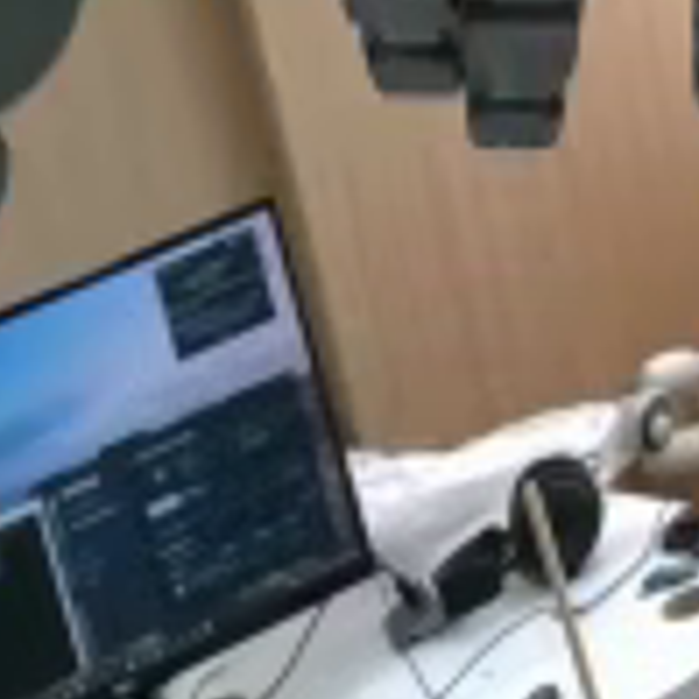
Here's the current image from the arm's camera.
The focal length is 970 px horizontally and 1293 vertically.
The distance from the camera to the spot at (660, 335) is 9.8 ft.
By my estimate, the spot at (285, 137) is 8.9 ft from the camera.
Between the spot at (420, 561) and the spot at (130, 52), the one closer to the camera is the spot at (420, 561).
